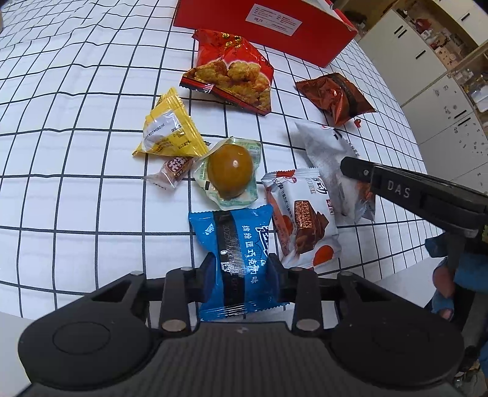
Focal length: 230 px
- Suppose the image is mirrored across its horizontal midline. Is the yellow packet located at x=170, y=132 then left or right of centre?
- Left
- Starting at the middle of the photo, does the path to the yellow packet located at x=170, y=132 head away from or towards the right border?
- Away from
